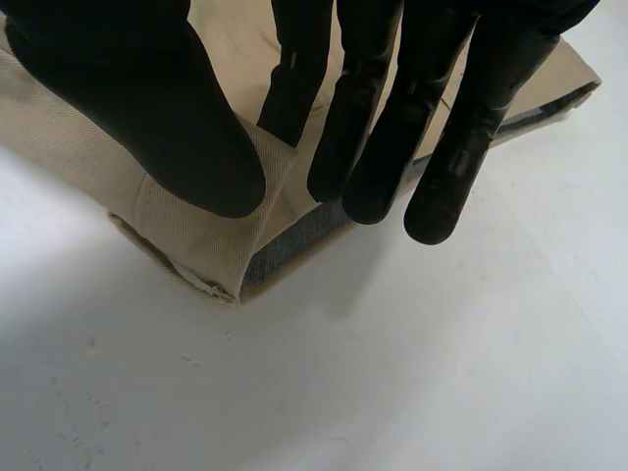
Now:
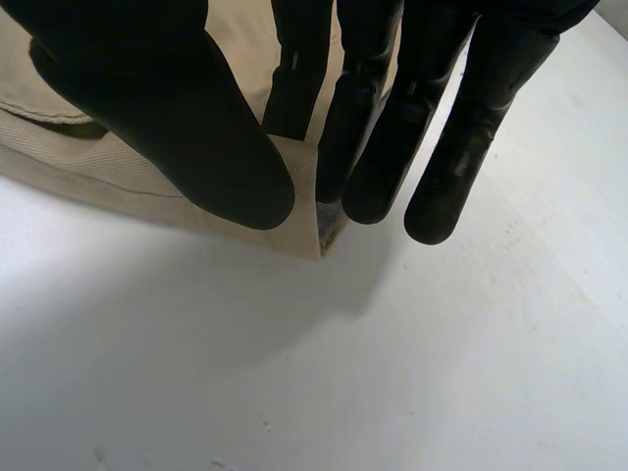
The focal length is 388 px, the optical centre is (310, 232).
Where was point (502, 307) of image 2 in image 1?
[455, 259]
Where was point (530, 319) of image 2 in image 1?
[481, 271]
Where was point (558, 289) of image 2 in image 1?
[515, 247]
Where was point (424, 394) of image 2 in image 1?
[368, 324]
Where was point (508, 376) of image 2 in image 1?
[450, 316]
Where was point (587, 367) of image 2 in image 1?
[528, 315]
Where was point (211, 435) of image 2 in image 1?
[181, 337]
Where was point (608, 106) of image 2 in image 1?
[611, 75]
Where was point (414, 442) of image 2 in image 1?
[354, 359]
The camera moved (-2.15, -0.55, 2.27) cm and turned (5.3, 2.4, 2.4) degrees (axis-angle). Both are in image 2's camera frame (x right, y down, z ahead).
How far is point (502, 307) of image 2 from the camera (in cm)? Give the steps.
In image 1: (455, 259)
Lens distortion: small
With the camera's turn undone = (455, 259) rotated by (-5.3, -2.4, -2.4) degrees = (440, 289)
Shift in x = 440 - 502 = -62 px
Pixels from centre = 440 - 310 = 130 px
Depth = (focal length * move right - pixels from centre * move ahead) / shift = (388 * (-2.15) - 130 * 2.27) / (-62) = (-834.2 - 295.1) / (-62) = -1129.3 / (-62) = 18.2 cm
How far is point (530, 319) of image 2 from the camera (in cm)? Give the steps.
In image 1: (481, 271)
Lens distortion: small
With the camera's turn undone = (481, 271) rotated by (-5.3, -2.4, -2.4) degrees = (466, 300)
Shift in x = 466 - 530 = -64 px
Pixels from centre = 466 - 310 = 156 px
Depth = (focal length * move right - pixels from centre * move ahead) / shift = (388 * (-2.15) - 156 * 2.27) / (-64) = (-834.2 - 354.12) / (-64) = -1188.32 / (-64) = 18.6 cm
